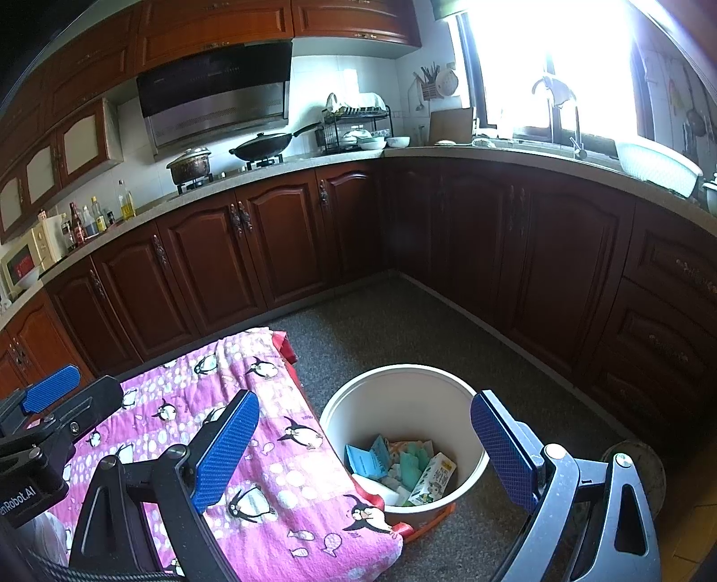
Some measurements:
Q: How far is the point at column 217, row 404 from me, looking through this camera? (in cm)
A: Approximately 35.3 cm.
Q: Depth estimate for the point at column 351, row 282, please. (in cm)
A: Approximately 161.7 cm.
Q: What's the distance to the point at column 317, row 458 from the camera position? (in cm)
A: Approximately 26.7 cm.
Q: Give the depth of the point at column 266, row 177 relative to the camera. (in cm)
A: Approximately 110.8 cm.
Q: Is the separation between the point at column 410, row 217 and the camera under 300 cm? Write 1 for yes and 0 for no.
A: 1
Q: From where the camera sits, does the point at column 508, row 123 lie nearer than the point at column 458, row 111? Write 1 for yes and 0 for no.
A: 1
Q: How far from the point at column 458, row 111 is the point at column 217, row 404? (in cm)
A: Approximately 189.9 cm.
